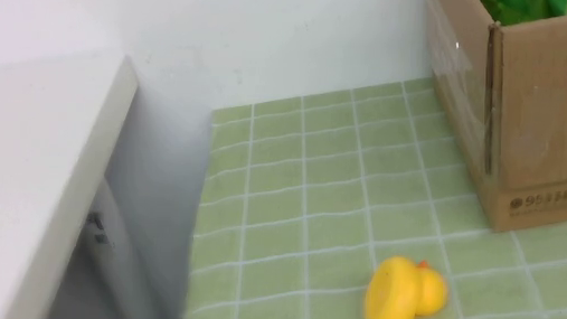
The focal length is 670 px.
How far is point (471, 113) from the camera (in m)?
0.466
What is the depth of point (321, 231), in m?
0.500
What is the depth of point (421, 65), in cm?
64.5
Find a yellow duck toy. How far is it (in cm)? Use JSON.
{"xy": [405, 290], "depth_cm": 40.1}
